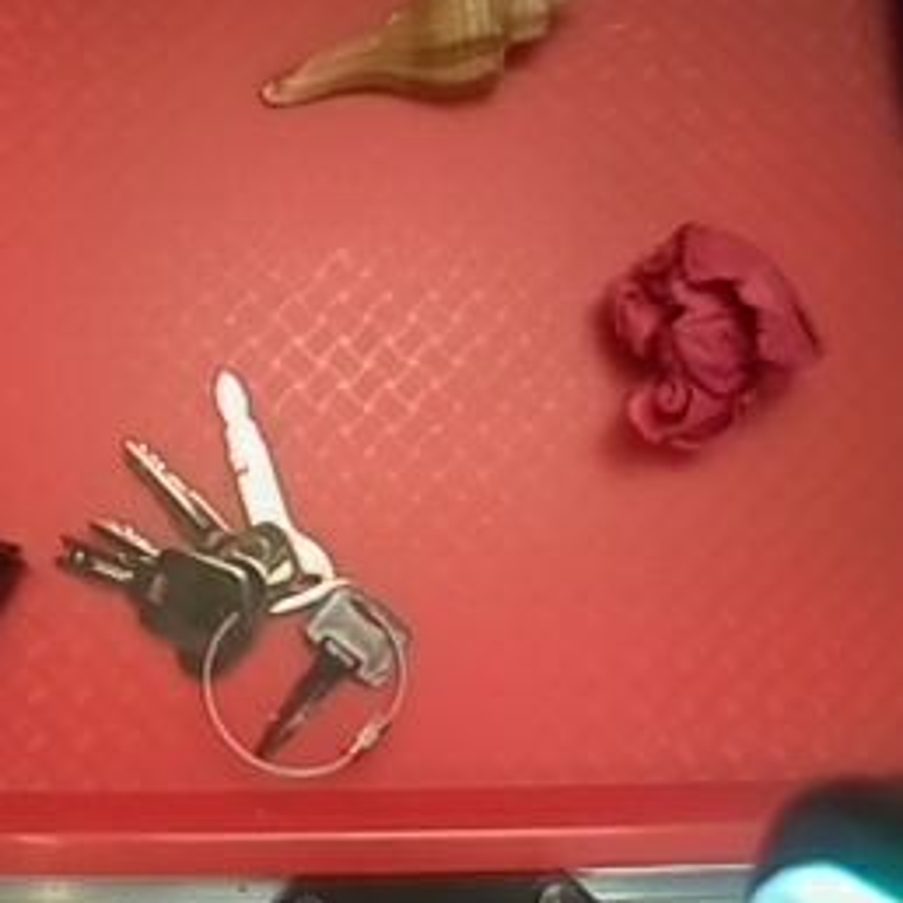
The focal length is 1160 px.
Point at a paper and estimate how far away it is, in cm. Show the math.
Position in the image: (701, 337)
Opposite edges: (634, 263), (752, 406)
Apparent size = √((752 − 634)² + (406 − 263)²) = 185 px
Physical size ≈ 4.5 cm
Depth = focal length × physical size ÷ apparent size = 1160 × 4.5 ÷ 185 = 28.2 cm
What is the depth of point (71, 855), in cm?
27.4
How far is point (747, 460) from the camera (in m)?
0.30
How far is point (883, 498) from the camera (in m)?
0.30
